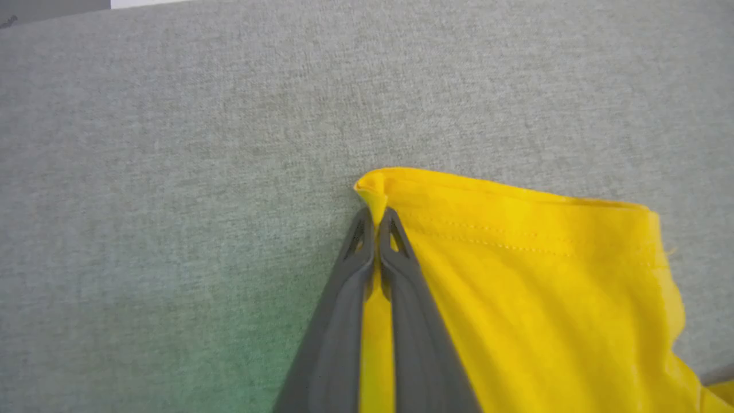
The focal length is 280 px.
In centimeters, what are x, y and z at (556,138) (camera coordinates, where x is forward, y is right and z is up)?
(13.2, 9.1, 2.8)

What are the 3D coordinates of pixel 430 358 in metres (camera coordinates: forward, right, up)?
(0.055, 0.013, -0.032)

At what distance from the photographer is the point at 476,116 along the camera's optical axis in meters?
0.132

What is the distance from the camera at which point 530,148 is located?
13.2cm

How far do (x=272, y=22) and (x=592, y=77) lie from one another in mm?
161

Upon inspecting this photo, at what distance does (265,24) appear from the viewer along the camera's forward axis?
13.4cm

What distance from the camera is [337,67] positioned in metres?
0.130

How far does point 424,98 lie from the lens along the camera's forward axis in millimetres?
131

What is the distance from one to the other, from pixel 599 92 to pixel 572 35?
1.38 inches

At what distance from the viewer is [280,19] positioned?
0.447 feet

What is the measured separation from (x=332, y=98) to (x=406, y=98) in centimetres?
3.5

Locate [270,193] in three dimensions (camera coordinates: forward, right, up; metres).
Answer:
(0.116, -0.040, 0.001)

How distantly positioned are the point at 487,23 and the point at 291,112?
110 mm

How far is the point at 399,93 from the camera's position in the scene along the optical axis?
0.427ft

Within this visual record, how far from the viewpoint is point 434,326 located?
0.200 feet

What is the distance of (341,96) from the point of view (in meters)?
0.128
